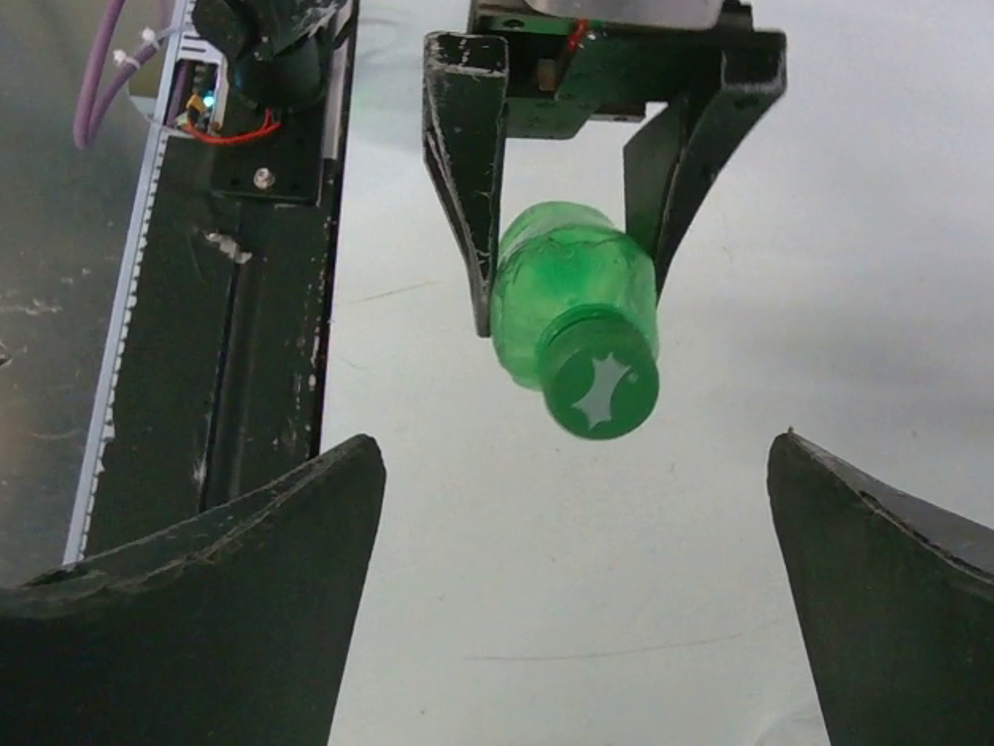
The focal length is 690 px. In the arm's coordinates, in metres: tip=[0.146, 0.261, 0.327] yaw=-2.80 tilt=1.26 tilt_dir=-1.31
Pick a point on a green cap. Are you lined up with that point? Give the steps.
Green cap: at (596, 364)
Where the gripper would land if lowered vertically: (466, 566)
Error right in the image ≈ 0.012 m
Error up in the image ≈ 0.030 m
Image right, in the arm's axes = (cos(yaw), sin(yaw)) = (cos(-2.80), sin(-2.80)) = (-0.942, -0.335)
Image up, in the arm's axes = (-sin(yaw), cos(yaw)) = (0.335, -0.942)
Move = error right × image right + error up × image up = 0.012 × (-0.942, -0.335) + 0.030 × (0.335, -0.942) = (-0.001, -0.032) m
Target = tip + move = (0.146, 0.261) + (-0.001, -0.032) = (0.145, 0.229) m
Length of the move = √((-0.001)² + (-0.032)²) = 0.032 m
Lined up (within 0.02 m)? 0.032 ≥ 0.02, so no
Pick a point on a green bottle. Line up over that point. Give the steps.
Green bottle: at (572, 294)
Where the gripper would land if lowered vertically: (466, 566)
Error right in the image ≈ 0.008 m
Error up in the image ≈ 0.056 m
Image right, in the arm's axes = (cos(yaw), sin(yaw)) = (cos(-2.80), sin(-2.80)) = (-0.942, -0.335)
Image up, in the arm's axes = (-sin(yaw), cos(yaw)) = (0.335, -0.942)
Move = error right × image right + error up × image up = 0.008 × (-0.942, -0.335) + 0.056 × (0.335, -0.942) = (0.011, -0.055) m
Target = tip + move = (0.146, 0.261) + (0.011, -0.055) = (0.157, 0.206) m
Length of the move = √(0.011² + (-0.055)²) = 0.056 m
Already lined up (within 0.02 m)? 0.056 ≥ 0.02, so no
